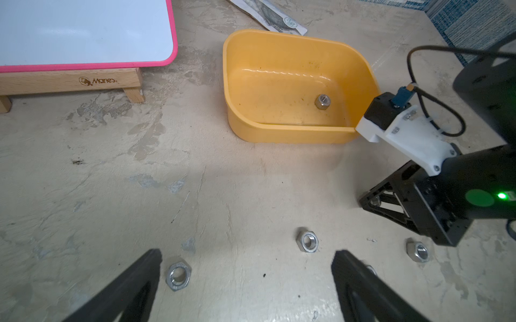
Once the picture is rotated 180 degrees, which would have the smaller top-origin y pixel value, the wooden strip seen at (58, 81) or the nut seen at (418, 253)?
The nut.
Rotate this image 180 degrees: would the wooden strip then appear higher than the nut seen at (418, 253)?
No.
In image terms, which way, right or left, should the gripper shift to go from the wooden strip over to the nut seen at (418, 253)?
Right.
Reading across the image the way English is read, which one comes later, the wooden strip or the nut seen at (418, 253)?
The nut.
